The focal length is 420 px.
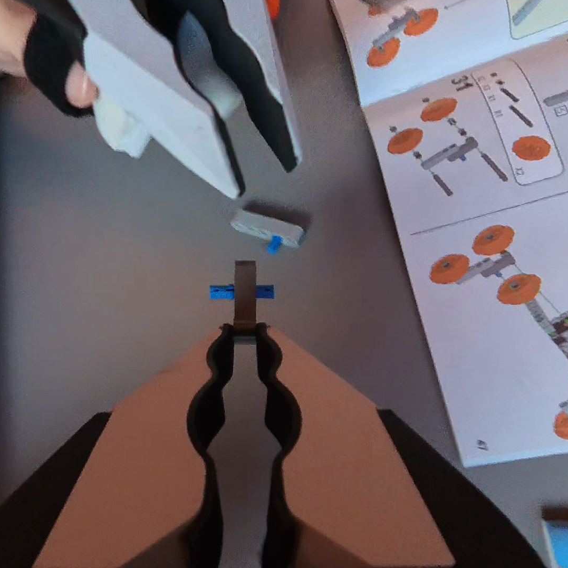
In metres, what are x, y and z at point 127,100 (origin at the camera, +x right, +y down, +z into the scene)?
(-0.053, -0.058, 0.151)

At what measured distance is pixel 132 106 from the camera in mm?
152

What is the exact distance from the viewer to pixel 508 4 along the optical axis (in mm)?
238

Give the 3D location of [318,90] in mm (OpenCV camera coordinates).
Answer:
(17, -101, 264)

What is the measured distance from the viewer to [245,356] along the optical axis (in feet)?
0.661

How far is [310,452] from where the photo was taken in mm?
80

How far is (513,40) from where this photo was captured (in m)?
0.239

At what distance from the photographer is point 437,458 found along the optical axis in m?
0.081

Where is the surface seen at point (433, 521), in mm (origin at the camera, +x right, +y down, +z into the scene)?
(25, 40, 67)

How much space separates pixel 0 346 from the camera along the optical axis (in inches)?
9.43

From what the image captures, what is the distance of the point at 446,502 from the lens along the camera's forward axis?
0.070 metres

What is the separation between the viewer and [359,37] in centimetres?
25.2
